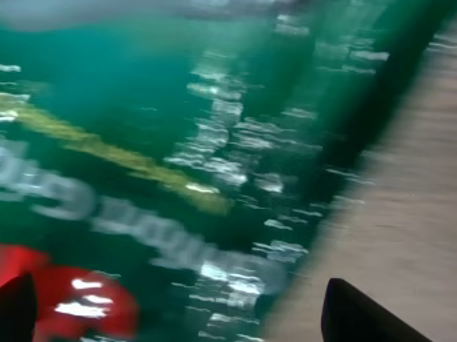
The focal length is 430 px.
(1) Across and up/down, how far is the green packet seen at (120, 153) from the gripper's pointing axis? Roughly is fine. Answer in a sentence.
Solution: It's 1 centimetre to the left and 3 centimetres up in the gripper's frame.
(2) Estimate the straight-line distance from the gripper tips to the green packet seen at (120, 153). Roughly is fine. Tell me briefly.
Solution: The gap is 3 centimetres.
